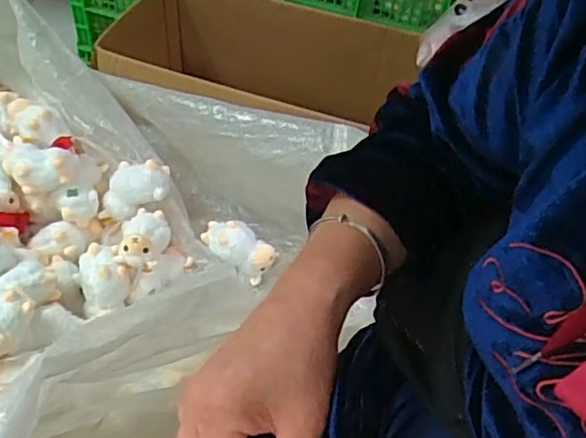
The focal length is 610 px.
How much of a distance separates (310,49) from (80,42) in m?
0.601

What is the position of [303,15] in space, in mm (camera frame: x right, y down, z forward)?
(18, -366, 1093)

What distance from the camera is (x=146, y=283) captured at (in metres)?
0.903

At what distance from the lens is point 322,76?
1155 mm

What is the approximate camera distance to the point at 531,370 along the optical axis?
0.300 meters

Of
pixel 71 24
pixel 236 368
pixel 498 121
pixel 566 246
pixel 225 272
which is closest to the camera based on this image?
pixel 566 246

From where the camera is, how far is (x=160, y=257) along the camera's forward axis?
901 mm

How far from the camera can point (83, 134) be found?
98.2 centimetres

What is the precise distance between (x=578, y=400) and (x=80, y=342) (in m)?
0.437

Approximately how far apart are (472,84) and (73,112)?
0.743 meters

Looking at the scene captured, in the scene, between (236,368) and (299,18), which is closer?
(236,368)

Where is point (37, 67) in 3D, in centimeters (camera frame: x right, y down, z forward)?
(-40.3, -23.9, 96.1)

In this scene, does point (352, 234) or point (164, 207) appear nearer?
point (352, 234)

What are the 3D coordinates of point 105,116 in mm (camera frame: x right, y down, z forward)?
(-299, -163, 970)

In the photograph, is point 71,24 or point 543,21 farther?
point 71,24

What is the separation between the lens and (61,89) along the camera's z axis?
962 millimetres

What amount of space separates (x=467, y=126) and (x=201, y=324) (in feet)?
1.426

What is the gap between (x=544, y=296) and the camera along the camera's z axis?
29.9 centimetres

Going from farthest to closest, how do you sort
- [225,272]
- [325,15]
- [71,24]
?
1. [71,24]
2. [325,15]
3. [225,272]

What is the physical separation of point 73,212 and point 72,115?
17.0 cm

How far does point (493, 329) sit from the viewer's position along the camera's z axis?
0.328 m

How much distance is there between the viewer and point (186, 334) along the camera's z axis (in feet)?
2.338

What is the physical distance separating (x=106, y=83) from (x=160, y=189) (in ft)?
0.696
